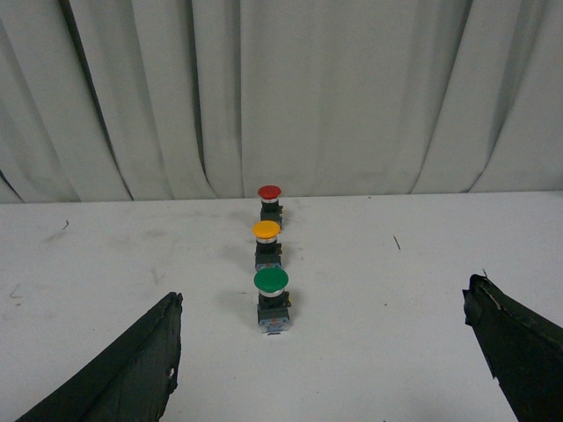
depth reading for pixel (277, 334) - 41.8 centimetres.
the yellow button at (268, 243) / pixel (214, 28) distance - 32.9 centimetres.
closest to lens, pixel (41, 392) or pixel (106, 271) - Pixel (41, 392).
